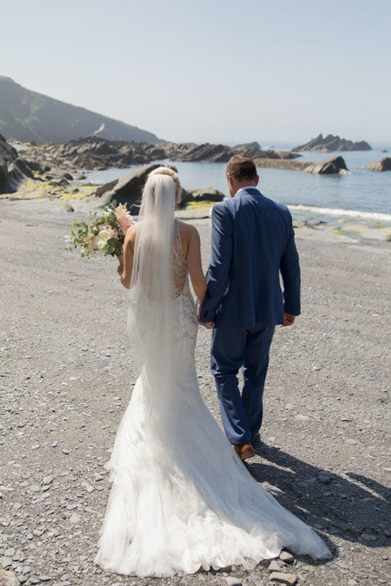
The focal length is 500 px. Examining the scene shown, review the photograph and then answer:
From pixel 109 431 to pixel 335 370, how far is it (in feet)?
11.2

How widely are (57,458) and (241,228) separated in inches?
105

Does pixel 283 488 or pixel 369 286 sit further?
pixel 369 286

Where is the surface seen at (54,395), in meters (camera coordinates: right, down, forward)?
(-1.61, 1.16, 5.72)

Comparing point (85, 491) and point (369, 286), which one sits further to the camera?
point (369, 286)

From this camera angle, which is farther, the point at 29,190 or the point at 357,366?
the point at 29,190

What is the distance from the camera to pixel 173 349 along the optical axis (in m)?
4.23

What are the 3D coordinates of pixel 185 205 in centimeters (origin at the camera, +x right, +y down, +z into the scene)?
(-51, -444, 2500)

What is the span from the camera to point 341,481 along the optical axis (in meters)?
4.56

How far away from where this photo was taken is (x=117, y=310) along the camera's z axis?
8.84m

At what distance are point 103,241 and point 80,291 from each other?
5520mm

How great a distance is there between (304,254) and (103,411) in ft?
34.6

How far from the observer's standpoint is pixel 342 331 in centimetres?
860

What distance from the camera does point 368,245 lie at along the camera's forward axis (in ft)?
57.7

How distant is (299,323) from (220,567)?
5886mm

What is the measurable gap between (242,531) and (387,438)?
2467 mm

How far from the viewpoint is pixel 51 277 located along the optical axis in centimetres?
1054

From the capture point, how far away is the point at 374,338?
8.34 metres

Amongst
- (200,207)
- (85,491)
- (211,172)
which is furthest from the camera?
(211,172)

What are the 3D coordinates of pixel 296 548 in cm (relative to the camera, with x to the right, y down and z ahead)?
(70, 177, 359)

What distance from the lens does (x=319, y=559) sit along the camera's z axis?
3552 mm

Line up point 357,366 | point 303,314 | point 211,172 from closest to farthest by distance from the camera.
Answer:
point 357,366
point 303,314
point 211,172

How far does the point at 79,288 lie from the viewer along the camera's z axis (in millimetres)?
10016
